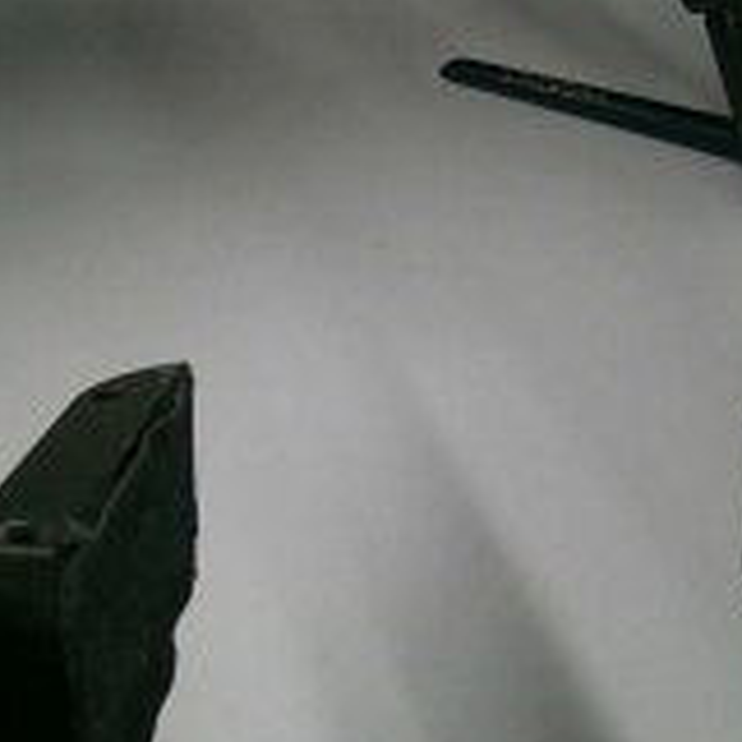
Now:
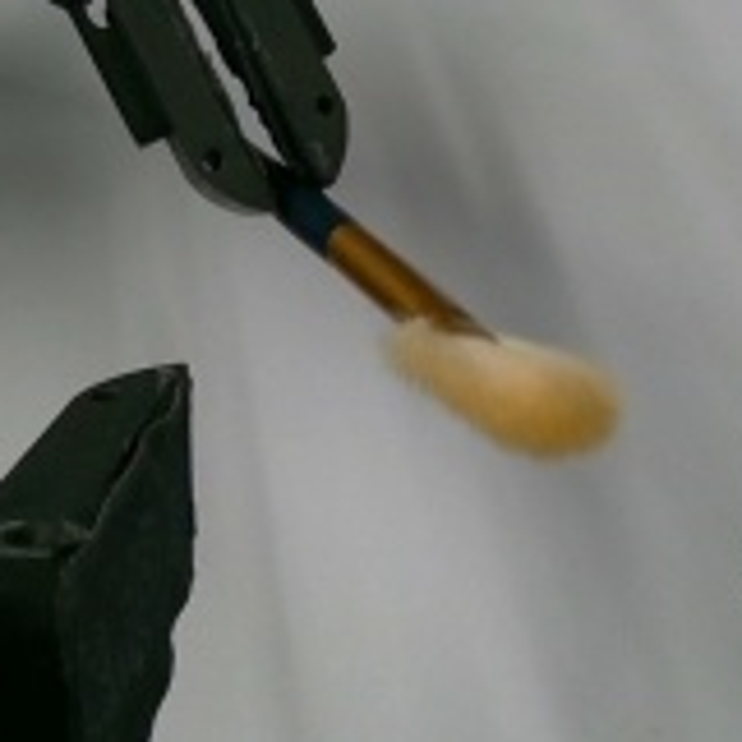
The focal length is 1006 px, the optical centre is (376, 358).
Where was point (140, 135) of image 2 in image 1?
moved
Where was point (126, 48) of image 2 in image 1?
moved
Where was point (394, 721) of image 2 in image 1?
[142, 300]
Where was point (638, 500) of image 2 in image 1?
[355, 94]
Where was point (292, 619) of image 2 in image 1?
[40, 249]
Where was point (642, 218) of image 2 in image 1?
out of view
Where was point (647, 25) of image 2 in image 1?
out of view
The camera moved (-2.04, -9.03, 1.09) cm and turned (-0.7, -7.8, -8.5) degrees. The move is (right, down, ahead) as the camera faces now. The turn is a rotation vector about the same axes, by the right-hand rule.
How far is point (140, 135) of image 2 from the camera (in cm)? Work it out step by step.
Same point in image 1: it moved, so can't triangulate
Depth by eye: about 15.3 cm
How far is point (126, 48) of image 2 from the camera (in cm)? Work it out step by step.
Same point in image 1: it moved, so can't triangulate
Depth by eye: about 14.7 cm
